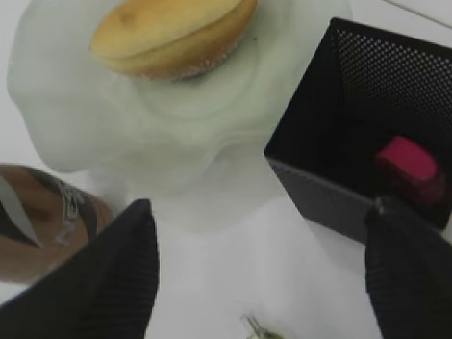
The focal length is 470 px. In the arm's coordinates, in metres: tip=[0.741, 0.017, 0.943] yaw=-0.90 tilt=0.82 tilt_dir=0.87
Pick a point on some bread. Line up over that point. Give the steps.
Bread: pixel (181, 24)
Spot straight below the gripper: (313, 258)
Error right in the image: about -0.071 m
Error up in the image: about 0.138 m
Image right, in the arm's axes = (cos(yaw), sin(yaw)) = (cos(-0.90), sin(-0.90)) = (0.622, -0.783)
Image up, in the arm's axes = (-sin(yaw), cos(yaw)) = (0.783, 0.622)
Move = error right * image right + error up * image up = -0.071 * (0.622, -0.783) + 0.138 * (0.783, 0.622) = (0.064, 0.141) m
New position = tip + move = (0.741, 0.017) + (0.064, 0.141) = (0.805, 0.158) m
Length of the move = sqrt(0.064^2 + 0.141^2) = 0.155 m
Lined up already (within 0.02 m)? 0.155 >= 0.02, so no
